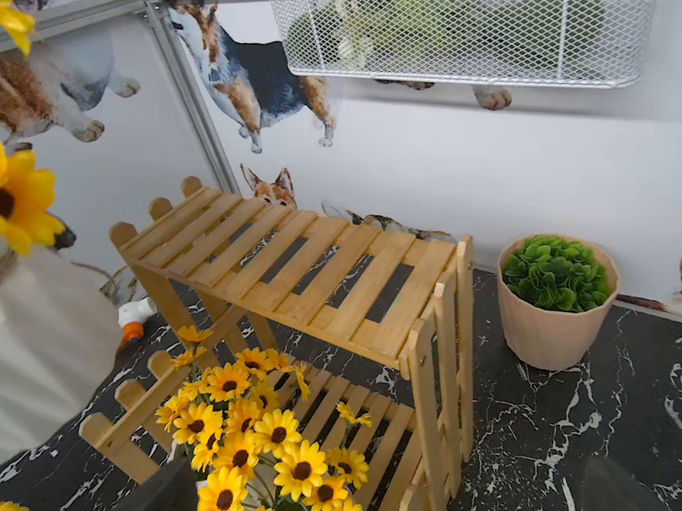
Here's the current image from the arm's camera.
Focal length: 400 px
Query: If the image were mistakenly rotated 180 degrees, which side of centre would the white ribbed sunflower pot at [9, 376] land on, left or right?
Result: Right
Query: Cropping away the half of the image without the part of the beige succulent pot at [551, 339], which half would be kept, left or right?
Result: Right
